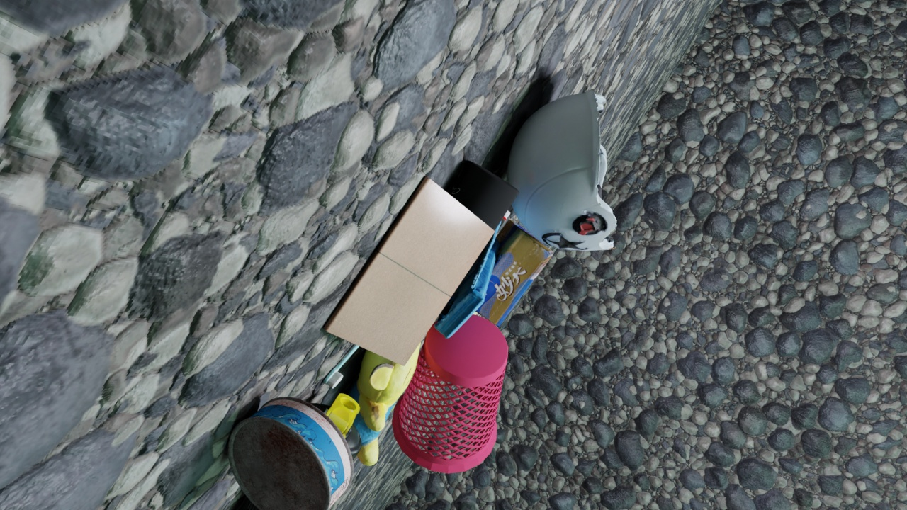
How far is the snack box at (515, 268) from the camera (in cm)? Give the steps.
Endpoints: (532, 236), (478, 313)
Real span ≈ 16.6 cm
Span in the image = sqrt((532 - 478)^2 + (313 - 236)^2) = 94 px
Focal length ≈ 650 px
Distance = focal length * real span / span in the image = 650 * 16.6 / 94 = 114.8 cm
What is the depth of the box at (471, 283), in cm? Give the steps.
Endpoints: (504, 221), (435, 329)
Real span ≈ 19.8 cm
Span in the image = sqrt((504 - 435)^2 + (329 - 221)^2) = 128 px
Distance = focal length * real span / span in the image = 650 * 19.8 / 128 = 100.5 cm
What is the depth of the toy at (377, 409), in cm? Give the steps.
Endpoints: (420, 342), (371, 465)
Real span ≈ 20.0 cm
Span in the image = sqrt((420 - 371)^2 + (465 - 342)^2) = 132 px
Distance = focal length * real span / span in the image = 650 * 20.0 / 132 = 98.5 cm
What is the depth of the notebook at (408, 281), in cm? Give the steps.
Endpoints: (461, 202), (363, 348)
Real span ≈ 21.3 cm
Span in the image = sqrt((461 - 363)^2 + (348 - 202)^2) = 176 px
Distance = focal length * real span / span in the image = 650 * 21.3 / 176 = 78.7 cm
